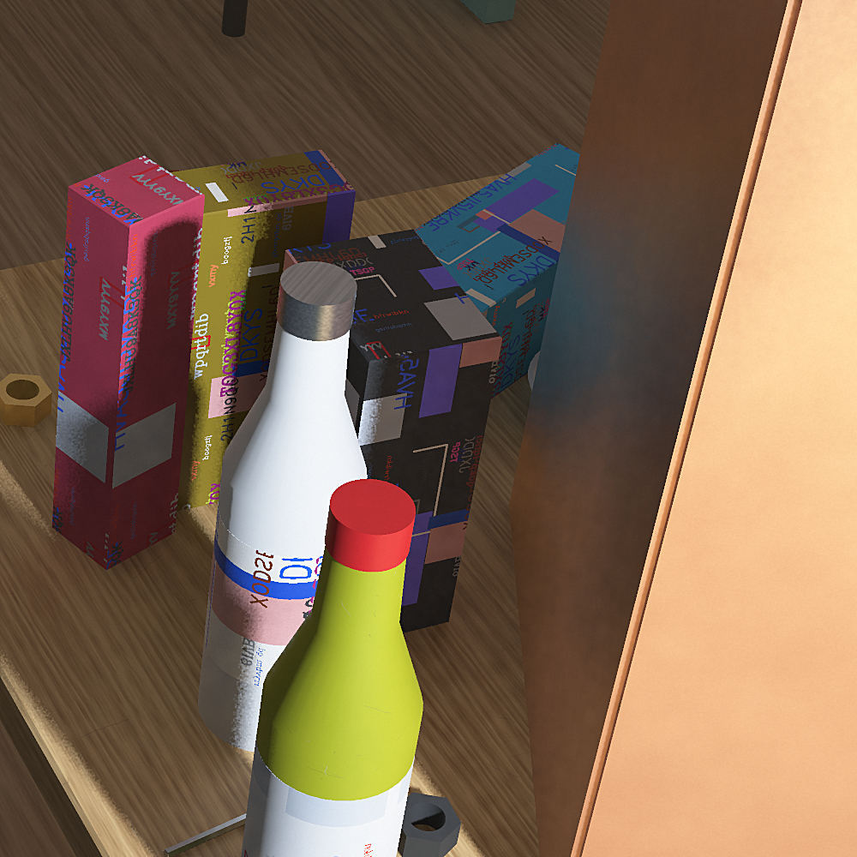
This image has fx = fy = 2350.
- Distance between the nut seen at (434, 818) and the box seen at (124, 357) please
Give it in cm. Round it.
- 24 centimetres
- Distance between the bottle seen at (342, 696) and the point at (156, 823) please
Give it in cm. Round it.
- 19 centimetres
- Distance between the point at (747, 256) and the point at (734, 506) please
Give it in cm. Round it.
- 11 centimetres
- Distance between the point at (371, 296) and the point at (173, 698) please
Give it in cm. Round it.
- 20 centimetres
- Distance between the point at (559, 632) and the point at (580, 452) please
Give it in cm. Round it.
- 8 centimetres
- Depth reading at the box seen at (124, 357)? Give it in cm. Round it.
- 104 centimetres
- Find the depth of the bottle seen at (342, 696). Give it in cm. Round it.
- 84 centimetres
- depth of the point at (747, 256)
Give it in cm. Round it.
- 76 centimetres
